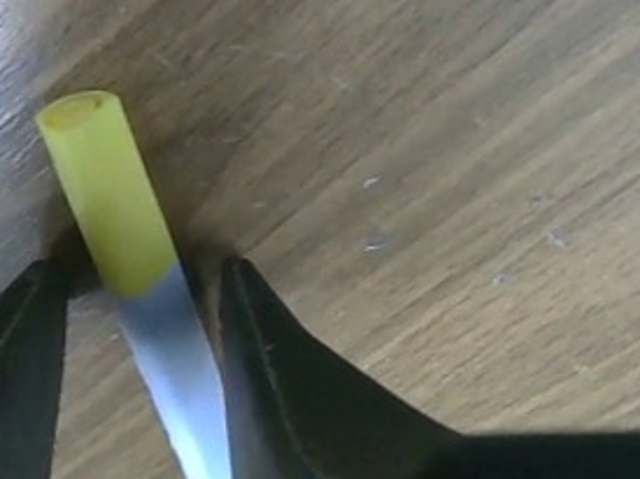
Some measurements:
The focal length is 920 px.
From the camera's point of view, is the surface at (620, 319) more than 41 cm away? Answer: No
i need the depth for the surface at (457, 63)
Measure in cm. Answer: 13.4 cm
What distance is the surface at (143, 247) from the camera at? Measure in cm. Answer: 13.7 cm
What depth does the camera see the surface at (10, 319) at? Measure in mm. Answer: 110 mm
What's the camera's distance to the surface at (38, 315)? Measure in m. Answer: 0.118 m
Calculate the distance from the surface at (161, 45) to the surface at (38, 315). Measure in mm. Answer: 41 mm
